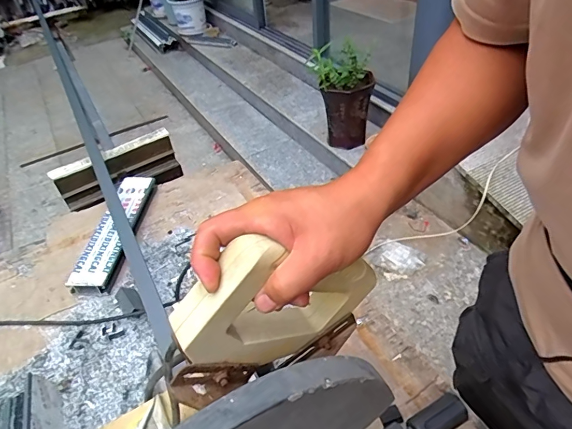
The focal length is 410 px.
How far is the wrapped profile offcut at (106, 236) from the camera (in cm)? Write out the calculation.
Endpoints: (141, 176), (82, 293)
Real span ~ 29.1 cm
Apparent span = sqrt((141 - 82)**2 + (293 - 176)**2) = 131 px
Depth = focal length * real span / apparent span = 410 * 29.1 / 131 = 91.1 cm
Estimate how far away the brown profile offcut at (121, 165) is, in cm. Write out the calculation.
Endpoints: (60, 194), (173, 150)
Real span ~ 31.9 cm
Apparent span = sqrt((173 - 60)**2 + (194 - 150)**2) = 121 px
Depth = focal length * real span / apparent span = 410 * 31.9 / 121 = 108.1 cm
